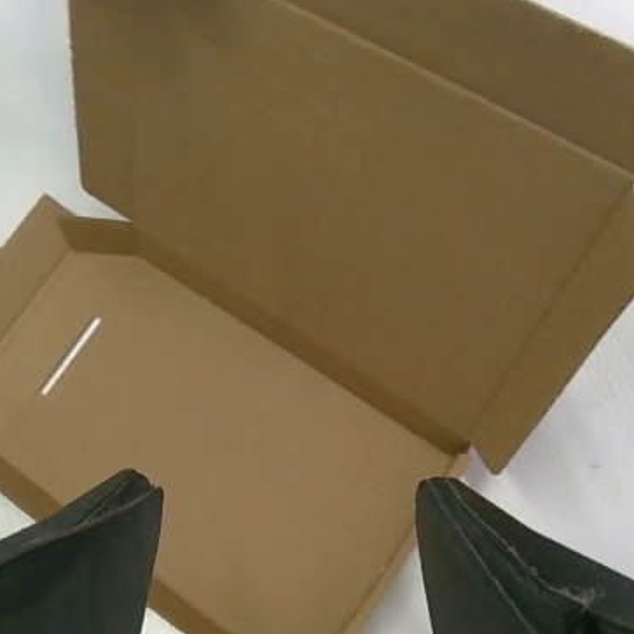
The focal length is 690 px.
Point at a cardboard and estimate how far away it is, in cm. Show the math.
Position in the image: (379, 245)
Opposite edges: (75, 73), (531, 425)
Span in the image = √((531 − 75)² + (425 − 73)²) = 576 px
Actual span ≈ 24.3 cm
Distance from the camera = focal length × actual span ÷ span in the image = 690 × 24.3 ÷ 576 = 29.1 cm
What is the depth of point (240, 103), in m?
0.263
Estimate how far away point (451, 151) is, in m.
0.227
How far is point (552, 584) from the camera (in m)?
0.085
